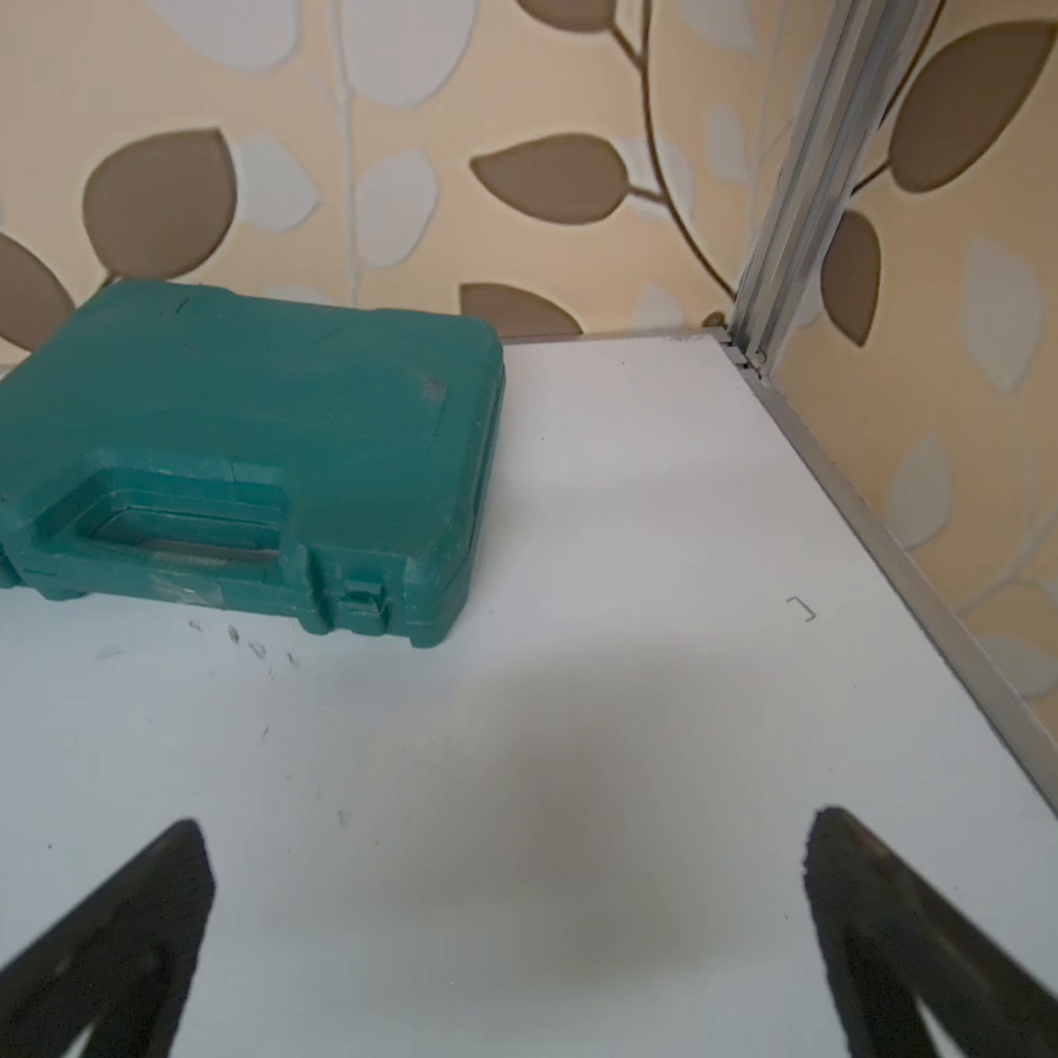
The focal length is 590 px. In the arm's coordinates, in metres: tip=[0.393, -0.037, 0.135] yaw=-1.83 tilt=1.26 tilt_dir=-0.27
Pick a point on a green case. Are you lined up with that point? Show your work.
Green case: at (239, 453)
Spot straight below the gripper: (486, 1008)
Error right in the image ≈ -0.114 m
Error up in the image ≈ 0.173 m
Image right, in the arm's axes = (cos(yaw), sin(yaw)) = (cos(-1.83), sin(-1.83)) = (-0.256, -0.967)
Image up, in the arm's axes = (-sin(yaw), cos(yaw)) = (0.967, -0.256)
Move = error right × image right + error up × image up = -0.114 × (-0.256, -0.967) + 0.173 × (0.967, -0.256) = (0.196, 0.066) m
Target = tip + move = (0.393, -0.037) + (0.196, 0.066) = (0.589, 0.029) m
Length of the move = √(0.196² + 0.066²) = 0.207 m
Lined up (within 0.02 m)? 0.207 ≥ 0.02, so no
